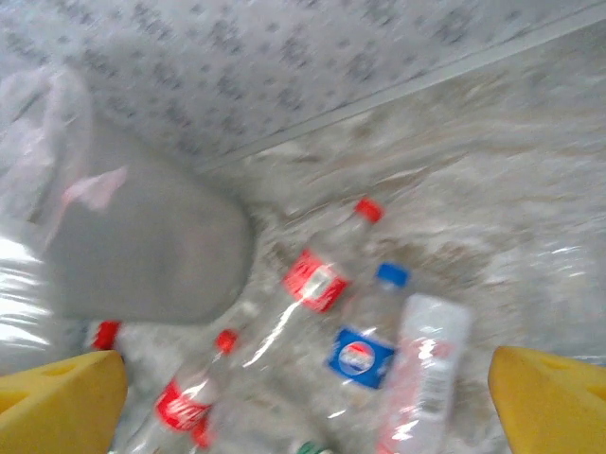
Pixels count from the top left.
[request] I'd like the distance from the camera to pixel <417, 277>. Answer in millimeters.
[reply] 380 mm.
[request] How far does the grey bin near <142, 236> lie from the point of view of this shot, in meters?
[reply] 0.377 m.
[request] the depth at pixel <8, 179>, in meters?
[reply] 0.294 m.
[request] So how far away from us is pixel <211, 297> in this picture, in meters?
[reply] 0.483 m.
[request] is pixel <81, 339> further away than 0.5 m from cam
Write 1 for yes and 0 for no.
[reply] 1
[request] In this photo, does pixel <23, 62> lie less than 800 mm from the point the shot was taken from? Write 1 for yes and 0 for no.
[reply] 1
